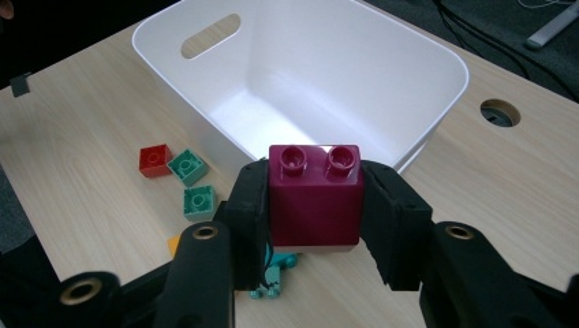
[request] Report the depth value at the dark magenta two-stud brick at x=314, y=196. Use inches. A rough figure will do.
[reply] 4 in
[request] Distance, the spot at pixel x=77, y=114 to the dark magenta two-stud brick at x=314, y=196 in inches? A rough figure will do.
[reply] 18 in
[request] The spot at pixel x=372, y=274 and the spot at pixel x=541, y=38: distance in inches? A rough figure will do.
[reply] 65 in
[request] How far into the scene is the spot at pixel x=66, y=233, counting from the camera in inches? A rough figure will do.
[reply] 13 in
